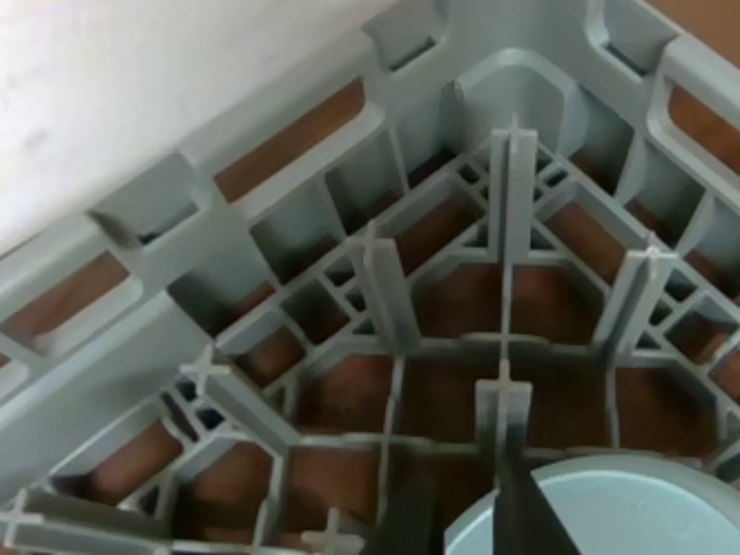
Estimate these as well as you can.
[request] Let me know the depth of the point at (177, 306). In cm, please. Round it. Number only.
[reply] 24
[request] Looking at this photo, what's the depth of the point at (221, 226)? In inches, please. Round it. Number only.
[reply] 9
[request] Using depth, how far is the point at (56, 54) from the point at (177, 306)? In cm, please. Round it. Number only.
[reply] 11
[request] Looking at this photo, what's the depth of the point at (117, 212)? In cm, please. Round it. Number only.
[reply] 21
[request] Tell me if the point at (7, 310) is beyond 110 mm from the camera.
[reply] Yes.
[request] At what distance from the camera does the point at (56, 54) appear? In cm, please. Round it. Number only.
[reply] 27
